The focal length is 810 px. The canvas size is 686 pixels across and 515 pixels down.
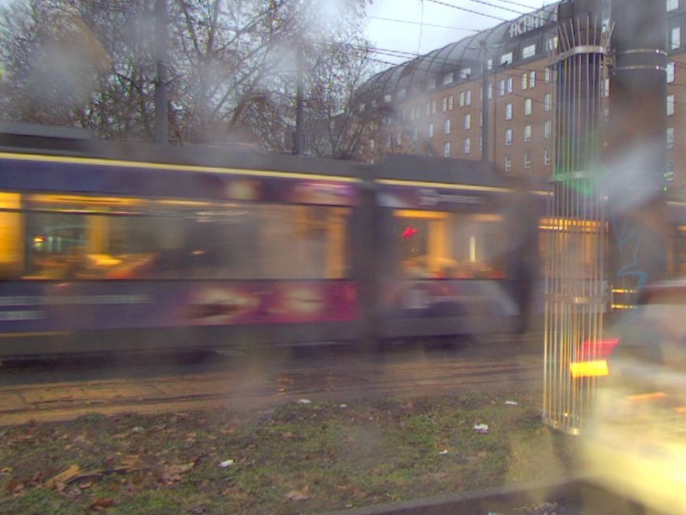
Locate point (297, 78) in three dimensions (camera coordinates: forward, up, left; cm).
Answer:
(3898, 822, 206)

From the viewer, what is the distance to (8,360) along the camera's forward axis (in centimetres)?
1220

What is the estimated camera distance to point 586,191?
5.94 m

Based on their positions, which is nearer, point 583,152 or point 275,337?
point 583,152

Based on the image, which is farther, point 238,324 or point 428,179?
point 428,179

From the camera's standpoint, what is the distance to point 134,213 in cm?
1254

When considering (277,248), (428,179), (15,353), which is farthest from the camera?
(428,179)

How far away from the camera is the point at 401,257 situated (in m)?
14.5

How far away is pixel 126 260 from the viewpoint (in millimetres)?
12451

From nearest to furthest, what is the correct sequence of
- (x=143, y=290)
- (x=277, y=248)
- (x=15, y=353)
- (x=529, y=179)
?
(x=529, y=179)
(x=15, y=353)
(x=143, y=290)
(x=277, y=248)

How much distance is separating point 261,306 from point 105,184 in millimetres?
2966

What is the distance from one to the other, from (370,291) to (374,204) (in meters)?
1.47

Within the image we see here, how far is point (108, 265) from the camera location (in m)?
12.4

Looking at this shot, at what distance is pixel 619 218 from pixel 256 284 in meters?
8.10

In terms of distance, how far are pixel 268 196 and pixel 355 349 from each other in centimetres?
289

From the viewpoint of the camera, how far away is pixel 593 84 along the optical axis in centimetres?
596

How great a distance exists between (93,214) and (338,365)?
4.13 meters

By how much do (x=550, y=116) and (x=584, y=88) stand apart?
1.58 ft

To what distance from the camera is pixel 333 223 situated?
14.1 metres

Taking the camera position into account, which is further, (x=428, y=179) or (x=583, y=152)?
(x=428, y=179)

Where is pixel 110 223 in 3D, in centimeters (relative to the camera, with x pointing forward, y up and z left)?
(1260, 49, 345)

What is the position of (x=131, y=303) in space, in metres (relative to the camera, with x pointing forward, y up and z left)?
(12.46, -0.66, 3.10)

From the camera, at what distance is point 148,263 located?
12593 millimetres
